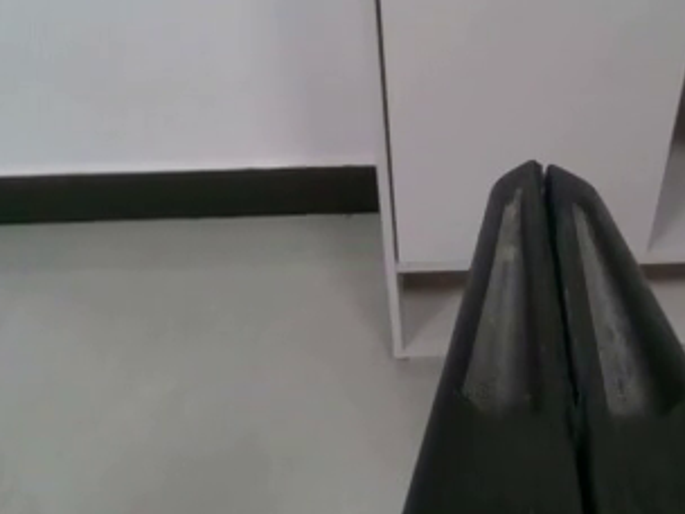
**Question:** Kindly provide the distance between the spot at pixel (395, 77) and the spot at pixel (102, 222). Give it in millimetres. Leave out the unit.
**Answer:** 707

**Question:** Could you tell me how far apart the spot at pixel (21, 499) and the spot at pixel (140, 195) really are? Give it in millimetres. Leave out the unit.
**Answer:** 468

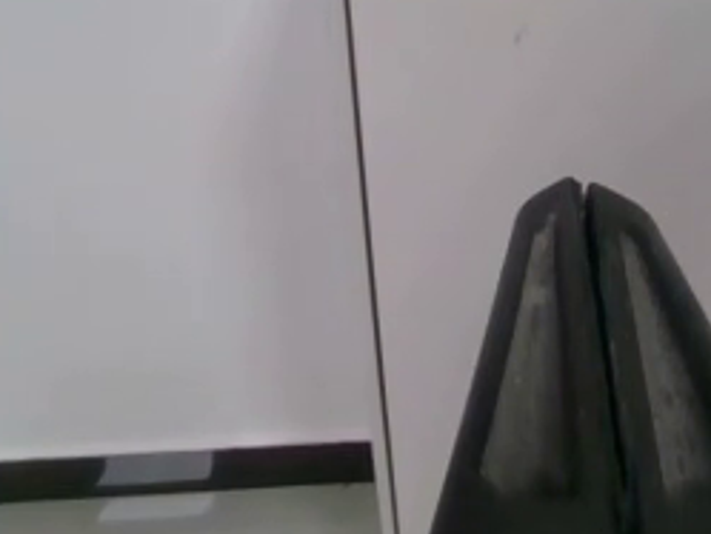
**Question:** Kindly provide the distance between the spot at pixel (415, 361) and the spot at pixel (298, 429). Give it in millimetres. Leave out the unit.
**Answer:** 631

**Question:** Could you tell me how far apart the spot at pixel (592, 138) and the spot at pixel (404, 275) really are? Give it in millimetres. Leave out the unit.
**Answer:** 151

